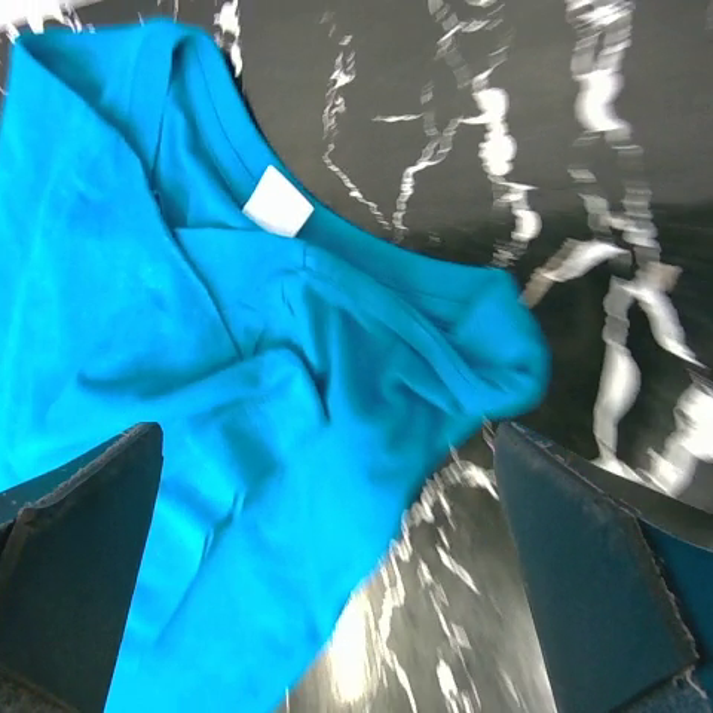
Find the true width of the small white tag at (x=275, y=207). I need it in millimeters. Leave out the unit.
24

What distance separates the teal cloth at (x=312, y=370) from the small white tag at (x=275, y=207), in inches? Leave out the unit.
2.6

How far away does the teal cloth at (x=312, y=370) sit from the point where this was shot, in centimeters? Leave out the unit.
21.0

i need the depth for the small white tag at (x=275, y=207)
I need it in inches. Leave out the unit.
8.8

